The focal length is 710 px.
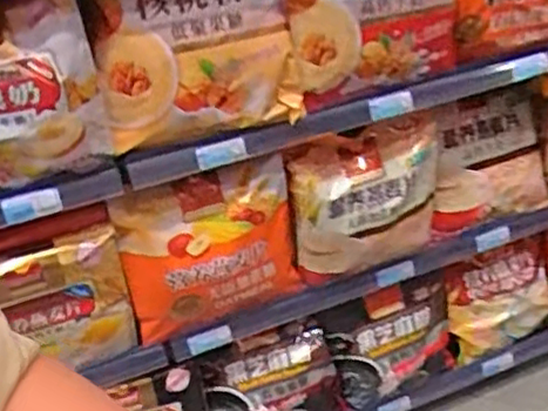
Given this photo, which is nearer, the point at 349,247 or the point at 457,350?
the point at 349,247

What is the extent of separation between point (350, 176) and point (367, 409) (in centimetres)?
60.8

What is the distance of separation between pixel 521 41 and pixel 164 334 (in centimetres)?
85.5

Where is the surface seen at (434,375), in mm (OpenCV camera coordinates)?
(378, 399, 1665)

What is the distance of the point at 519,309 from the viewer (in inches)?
65.47

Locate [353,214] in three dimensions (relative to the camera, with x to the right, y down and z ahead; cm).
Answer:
(15.3, 1.7, 136.0)

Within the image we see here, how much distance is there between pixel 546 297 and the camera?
1.68m

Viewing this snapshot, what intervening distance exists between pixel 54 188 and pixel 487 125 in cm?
88.6

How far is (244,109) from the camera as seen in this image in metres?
1.19

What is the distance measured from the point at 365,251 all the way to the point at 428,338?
0.35m

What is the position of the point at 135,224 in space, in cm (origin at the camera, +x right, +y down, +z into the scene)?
(-23.5, 3.3, 121.8)

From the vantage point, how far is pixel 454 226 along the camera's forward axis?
4.927ft

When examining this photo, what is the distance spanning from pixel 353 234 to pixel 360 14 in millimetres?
417

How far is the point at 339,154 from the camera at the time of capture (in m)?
1.31

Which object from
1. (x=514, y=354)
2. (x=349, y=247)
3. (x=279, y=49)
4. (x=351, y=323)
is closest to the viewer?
(x=279, y=49)

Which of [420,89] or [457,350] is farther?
[457,350]

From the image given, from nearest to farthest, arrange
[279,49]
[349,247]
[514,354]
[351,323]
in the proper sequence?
[279,49] < [349,247] < [351,323] < [514,354]

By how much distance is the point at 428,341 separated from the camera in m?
1.62

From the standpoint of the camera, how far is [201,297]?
1312mm

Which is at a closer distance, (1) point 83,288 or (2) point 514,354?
(1) point 83,288

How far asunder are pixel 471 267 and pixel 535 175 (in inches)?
10.00

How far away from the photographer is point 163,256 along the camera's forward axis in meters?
1.26

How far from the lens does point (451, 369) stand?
167.4 centimetres
